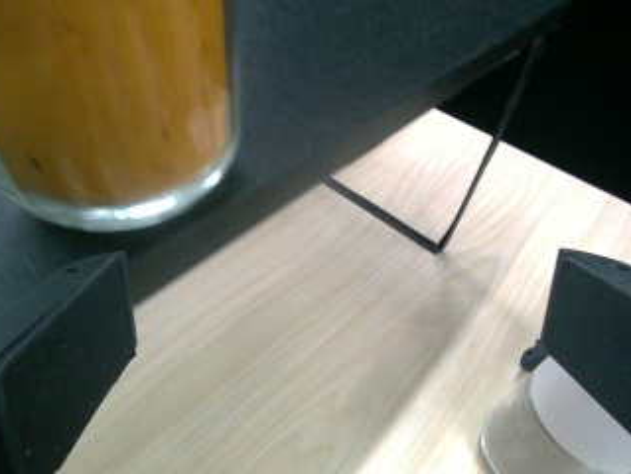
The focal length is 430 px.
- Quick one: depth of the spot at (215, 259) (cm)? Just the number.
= 34.7
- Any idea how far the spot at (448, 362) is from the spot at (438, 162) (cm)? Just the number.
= 24.3
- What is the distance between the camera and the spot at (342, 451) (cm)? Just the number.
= 25.7
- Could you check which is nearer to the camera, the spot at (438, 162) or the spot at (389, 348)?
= spot at (389, 348)
